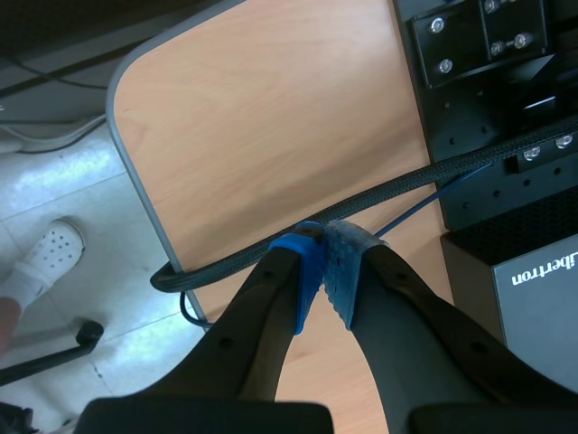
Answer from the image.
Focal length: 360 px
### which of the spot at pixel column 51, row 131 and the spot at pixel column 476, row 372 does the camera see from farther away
spot at pixel column 51, row 131

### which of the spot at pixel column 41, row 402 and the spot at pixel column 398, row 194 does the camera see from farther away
spot at pixel column 41, row 402

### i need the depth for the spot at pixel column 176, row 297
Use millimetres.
1144

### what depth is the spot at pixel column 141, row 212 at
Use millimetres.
1059

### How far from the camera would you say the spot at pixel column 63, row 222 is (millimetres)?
1019

